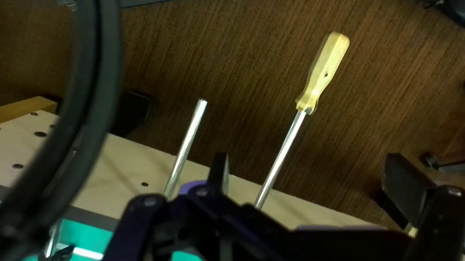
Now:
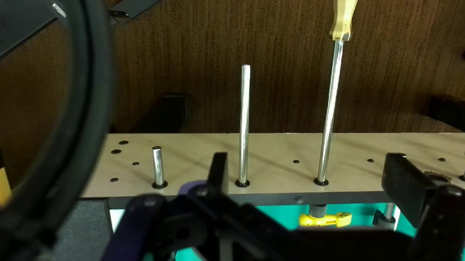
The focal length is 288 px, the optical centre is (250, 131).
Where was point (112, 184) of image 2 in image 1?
[13, 171]
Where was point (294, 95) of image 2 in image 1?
[260, 137]
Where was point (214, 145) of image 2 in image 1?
[151, 164]
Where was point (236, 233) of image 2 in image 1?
on the gripper
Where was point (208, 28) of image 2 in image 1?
[199, 45]
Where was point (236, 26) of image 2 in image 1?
[226, 53]
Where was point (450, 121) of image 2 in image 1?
[391, 212]
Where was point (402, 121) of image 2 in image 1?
[350, 197]
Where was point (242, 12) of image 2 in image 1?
[237, 43]
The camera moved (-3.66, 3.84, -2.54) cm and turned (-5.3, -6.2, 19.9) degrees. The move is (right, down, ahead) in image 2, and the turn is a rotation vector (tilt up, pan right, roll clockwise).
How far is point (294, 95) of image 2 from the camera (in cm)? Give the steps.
Same point in image 1: (260, 137)
Lens distortion: small
Corrected for the turn = (260, 137) rotated by (5.3, 6.2, -19.9) degrees = (288, 102)
Disparity in y = 102 - 95 = 7 px, too small to triangulate
Depth: about 134.4 cm
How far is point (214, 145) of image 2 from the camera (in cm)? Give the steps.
Same point in image 1: (151, 164)
Lens distortion: small
Corrected for the turn = (151, 164) rotated by (5.3, 6.2, -19.9) degrees = (197, 162)
Disparity in x = 197 - 214 = -17 px
Pixels from centre = 197 - 250 = -53 px
Depth = (focal length * move right - pixels from centre * move ahead) / disparity = (288 * (-3.66) - (-53) * (-2.54)) / (-17) = (-1054.08 - 134.62) / (-17) = -1188.7 / (-17) = 69.9 cm
